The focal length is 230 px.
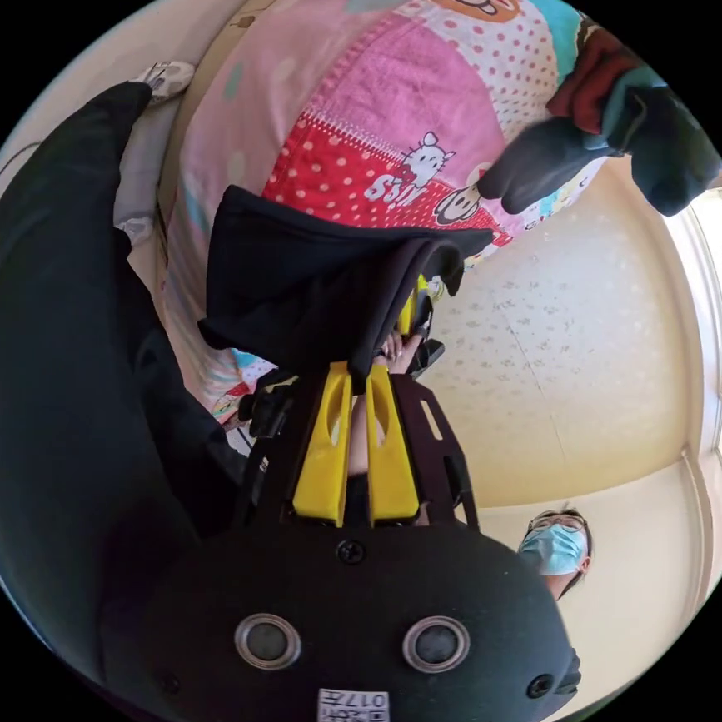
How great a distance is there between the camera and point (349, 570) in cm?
4.1

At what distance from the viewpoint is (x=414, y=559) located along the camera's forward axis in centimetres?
4.2

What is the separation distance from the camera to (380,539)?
0.047m

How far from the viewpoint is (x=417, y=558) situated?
0.042m
